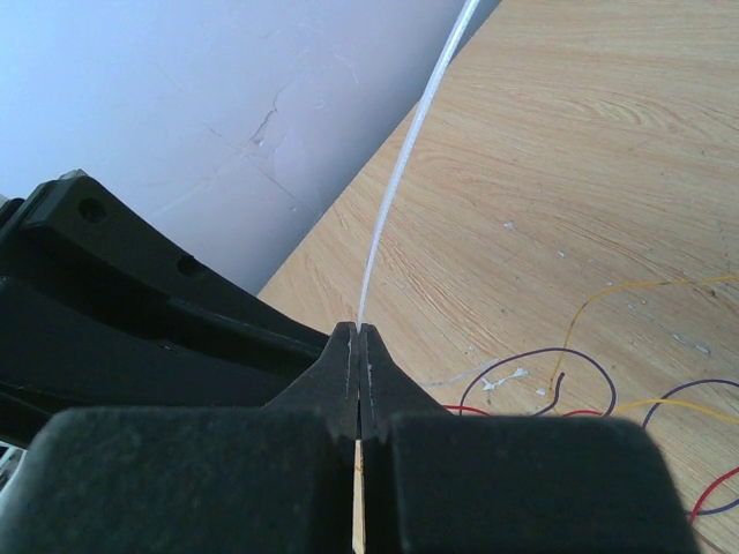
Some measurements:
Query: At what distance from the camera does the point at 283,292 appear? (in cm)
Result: About 65.1 centimeters.
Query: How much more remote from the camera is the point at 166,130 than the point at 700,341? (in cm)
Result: About 27.9 centimeters.
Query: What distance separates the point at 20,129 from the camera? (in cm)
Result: About 50.8 centimeters.
